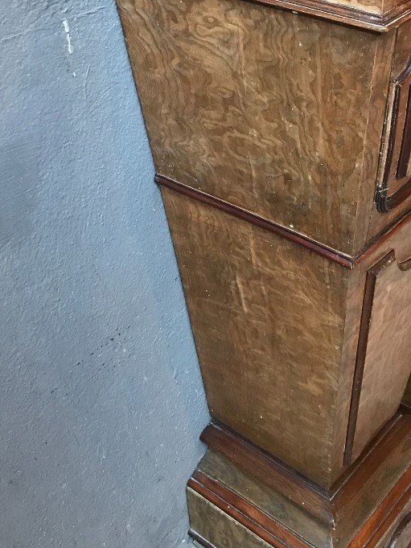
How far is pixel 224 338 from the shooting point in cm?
117

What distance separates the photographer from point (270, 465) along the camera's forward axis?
51.0 inches

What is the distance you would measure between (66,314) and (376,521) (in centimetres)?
68

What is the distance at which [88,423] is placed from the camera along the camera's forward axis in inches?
44.0

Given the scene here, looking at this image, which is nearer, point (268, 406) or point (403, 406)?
point (268, 406)

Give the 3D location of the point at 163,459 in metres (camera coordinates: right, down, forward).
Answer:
(-0.07, 0.32, 1.31)

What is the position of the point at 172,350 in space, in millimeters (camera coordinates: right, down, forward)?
(-54, 127, 1218)

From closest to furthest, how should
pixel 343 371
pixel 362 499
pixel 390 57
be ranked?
1. pixel 390 57
2. pixel 343 371
3. pixel 362 499

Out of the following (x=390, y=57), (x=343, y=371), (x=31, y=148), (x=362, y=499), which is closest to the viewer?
(x=390, y=57)

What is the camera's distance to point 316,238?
0.88 meters

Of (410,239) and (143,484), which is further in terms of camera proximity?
(143,484)

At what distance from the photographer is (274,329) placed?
1065 mm

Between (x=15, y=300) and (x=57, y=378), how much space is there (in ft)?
0.52

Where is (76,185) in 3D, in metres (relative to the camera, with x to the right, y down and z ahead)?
(-0.17, -0.12, 0.92)

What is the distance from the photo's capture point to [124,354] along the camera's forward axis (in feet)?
3.70

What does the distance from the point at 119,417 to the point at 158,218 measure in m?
0.33

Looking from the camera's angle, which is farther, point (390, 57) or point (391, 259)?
point (391, 259)

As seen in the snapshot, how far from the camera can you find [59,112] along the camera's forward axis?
33.6 inches

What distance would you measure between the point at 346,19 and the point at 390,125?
147mm

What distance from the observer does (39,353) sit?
99cm

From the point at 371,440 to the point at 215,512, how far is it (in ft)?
1.03

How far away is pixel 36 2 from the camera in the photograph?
30.4 inches

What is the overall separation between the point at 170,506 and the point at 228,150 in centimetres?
76
